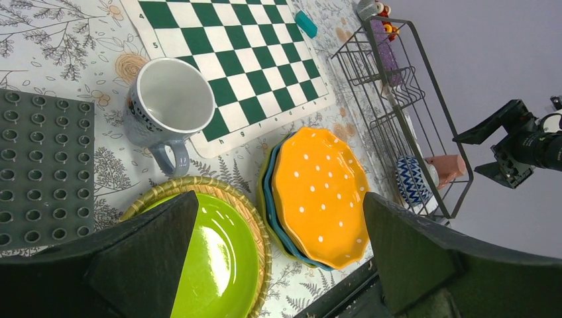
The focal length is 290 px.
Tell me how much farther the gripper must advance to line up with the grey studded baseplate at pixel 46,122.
9.8 centimetres
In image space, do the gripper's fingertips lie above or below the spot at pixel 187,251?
above
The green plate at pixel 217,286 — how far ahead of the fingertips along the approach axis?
1.0 centimetres
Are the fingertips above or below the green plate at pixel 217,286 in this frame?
above
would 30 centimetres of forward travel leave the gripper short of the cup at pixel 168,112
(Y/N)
N
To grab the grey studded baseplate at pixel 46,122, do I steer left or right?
left
